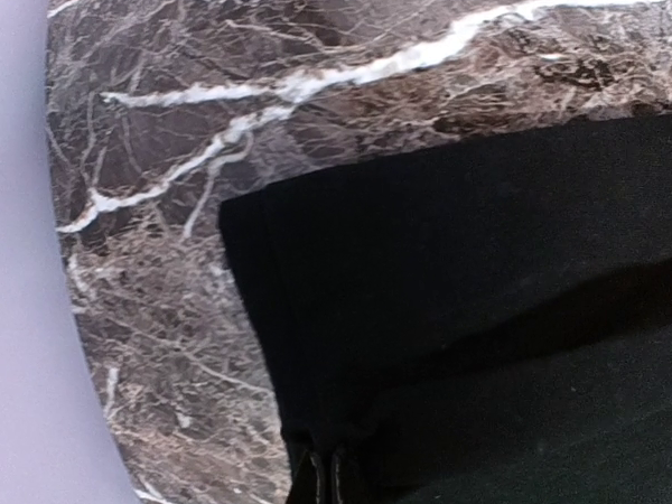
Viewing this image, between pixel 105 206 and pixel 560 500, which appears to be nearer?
pixel 560 500

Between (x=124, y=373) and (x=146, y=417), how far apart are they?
24 mm

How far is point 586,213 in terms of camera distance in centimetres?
9.0

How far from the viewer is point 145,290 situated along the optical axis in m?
0.143

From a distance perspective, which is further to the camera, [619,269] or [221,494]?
[221,494]

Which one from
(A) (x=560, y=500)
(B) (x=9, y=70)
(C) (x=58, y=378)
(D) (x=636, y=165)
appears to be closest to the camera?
(D) (x=636, y=165)

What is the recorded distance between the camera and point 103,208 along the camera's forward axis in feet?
0.469

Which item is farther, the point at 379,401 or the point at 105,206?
the point at 105,206

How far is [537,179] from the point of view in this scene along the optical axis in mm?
93

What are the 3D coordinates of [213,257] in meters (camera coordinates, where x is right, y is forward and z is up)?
(-0.043, 0.130, -0.002)

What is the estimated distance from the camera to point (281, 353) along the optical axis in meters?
0.126

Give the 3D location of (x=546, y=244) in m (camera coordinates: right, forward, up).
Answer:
(0.058, 0.095, 0.002)

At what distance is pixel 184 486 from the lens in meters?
0.164

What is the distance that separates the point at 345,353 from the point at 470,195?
0.200 ft

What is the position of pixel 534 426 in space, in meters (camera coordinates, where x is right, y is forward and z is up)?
(0.065, 0.104, -0.056)

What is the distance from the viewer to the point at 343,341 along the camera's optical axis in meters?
0.118

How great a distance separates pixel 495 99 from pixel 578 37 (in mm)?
34

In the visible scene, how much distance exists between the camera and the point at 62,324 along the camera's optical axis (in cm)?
16.9

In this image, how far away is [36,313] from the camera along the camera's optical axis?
169 millimetres

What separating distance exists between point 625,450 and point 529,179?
102 mm

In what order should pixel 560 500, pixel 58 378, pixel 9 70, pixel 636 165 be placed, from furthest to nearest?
pixel 58 378
pixel 9 70
pixel 560 500
pixel 636 165

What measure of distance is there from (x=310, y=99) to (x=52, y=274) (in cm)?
16.3

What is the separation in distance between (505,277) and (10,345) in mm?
236
